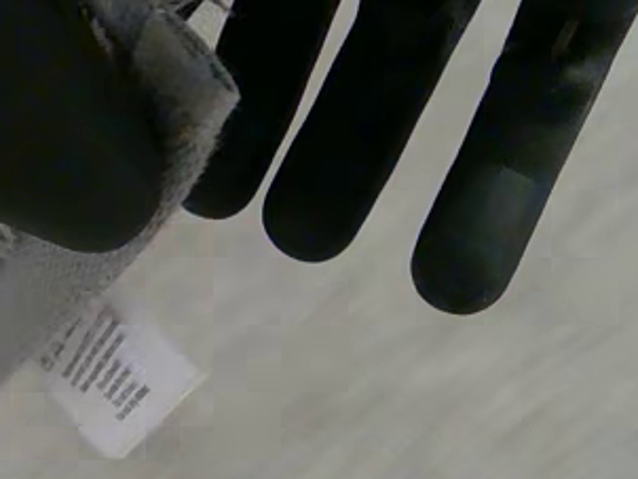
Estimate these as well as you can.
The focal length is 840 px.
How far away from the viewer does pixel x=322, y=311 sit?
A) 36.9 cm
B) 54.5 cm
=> B)
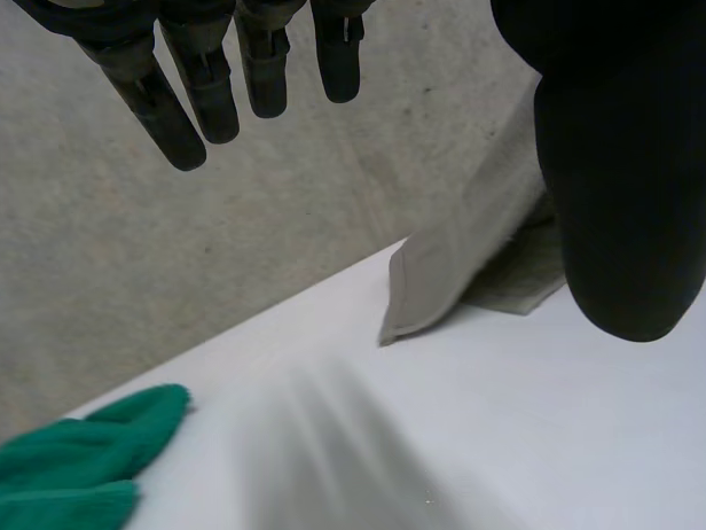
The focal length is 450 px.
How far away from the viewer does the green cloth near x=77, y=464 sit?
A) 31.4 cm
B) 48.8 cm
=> A)
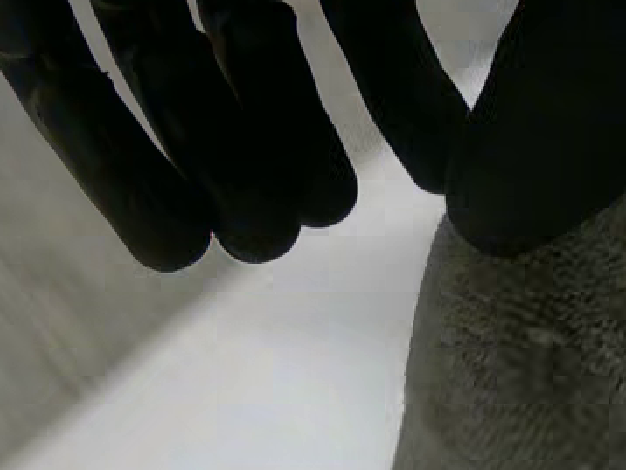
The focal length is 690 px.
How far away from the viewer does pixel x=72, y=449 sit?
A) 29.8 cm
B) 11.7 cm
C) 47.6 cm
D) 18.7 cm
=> C)
